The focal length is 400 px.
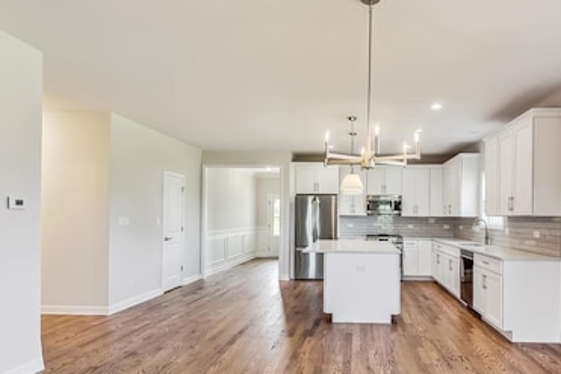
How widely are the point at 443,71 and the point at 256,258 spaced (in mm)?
9027

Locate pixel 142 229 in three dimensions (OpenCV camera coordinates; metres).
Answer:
(-1.94, 0.65, 6.18)

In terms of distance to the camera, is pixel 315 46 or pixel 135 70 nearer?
pixel 315 46

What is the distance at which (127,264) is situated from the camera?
5.83 metres

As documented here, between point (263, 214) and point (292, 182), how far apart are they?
4298 millimetres

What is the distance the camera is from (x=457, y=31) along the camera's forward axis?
271 centimetres

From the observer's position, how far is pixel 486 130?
5564 mm

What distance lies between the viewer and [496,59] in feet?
10.3

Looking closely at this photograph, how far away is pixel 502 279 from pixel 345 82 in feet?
8.32

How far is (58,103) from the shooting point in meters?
5.23

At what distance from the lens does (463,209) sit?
651 centimetres

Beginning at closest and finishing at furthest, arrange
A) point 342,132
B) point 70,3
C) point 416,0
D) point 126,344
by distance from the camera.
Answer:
point 416,0, point 70,3, point 126,344, point 342,132

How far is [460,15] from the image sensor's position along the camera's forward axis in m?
2.51

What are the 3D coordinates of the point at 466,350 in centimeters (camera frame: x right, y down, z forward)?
(178, 156, 346)

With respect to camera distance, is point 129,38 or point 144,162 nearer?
point 129,38

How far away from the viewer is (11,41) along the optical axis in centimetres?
341

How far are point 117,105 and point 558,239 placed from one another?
5.20 metres

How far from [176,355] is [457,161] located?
17.9ft

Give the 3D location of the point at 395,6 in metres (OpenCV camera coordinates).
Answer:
(0.74, -1.12, 2.47)

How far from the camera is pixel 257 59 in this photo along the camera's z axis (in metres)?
3.48

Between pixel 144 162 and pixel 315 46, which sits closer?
pixel 315 46

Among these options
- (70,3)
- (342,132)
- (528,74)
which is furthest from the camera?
(342,132)

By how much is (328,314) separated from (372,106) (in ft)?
8.64
